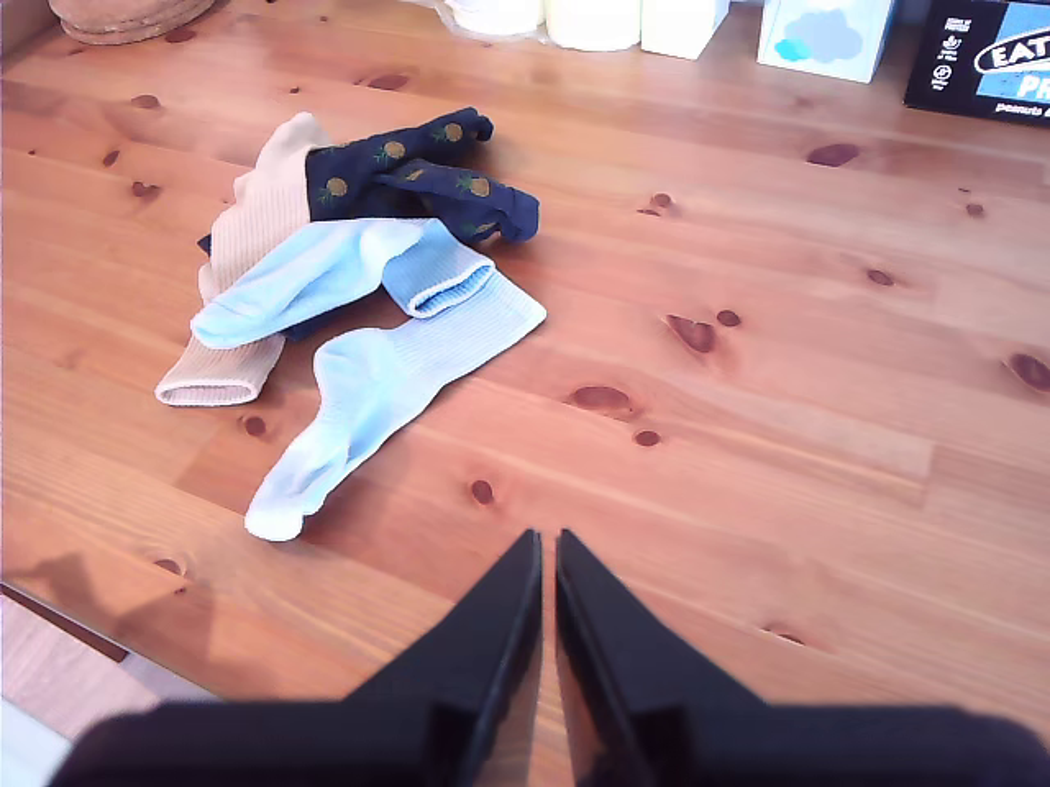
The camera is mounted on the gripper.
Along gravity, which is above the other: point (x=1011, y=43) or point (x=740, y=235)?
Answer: Point (x=1011, y=43)
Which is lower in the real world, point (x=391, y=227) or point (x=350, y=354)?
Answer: Point (x=350, y=354)
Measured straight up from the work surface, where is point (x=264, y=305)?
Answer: 4.5 cm
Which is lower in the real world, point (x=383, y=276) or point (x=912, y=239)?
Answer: Point (x=912, y=239)
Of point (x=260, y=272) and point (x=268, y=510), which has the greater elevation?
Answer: Point (x=260, y=272)
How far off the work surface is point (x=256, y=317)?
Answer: 4.4 cm
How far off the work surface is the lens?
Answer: 36.6 cm
